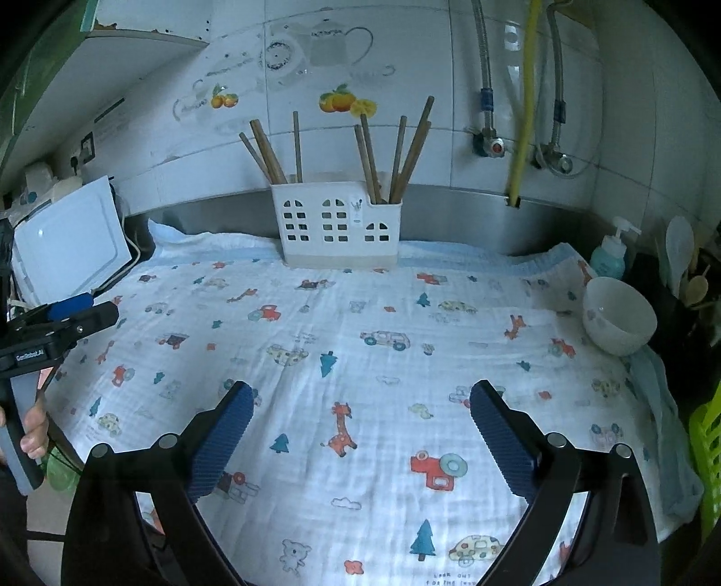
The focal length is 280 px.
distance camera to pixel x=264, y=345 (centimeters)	30
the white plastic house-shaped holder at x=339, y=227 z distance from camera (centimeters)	40
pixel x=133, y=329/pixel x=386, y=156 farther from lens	pixel x=386, y=156
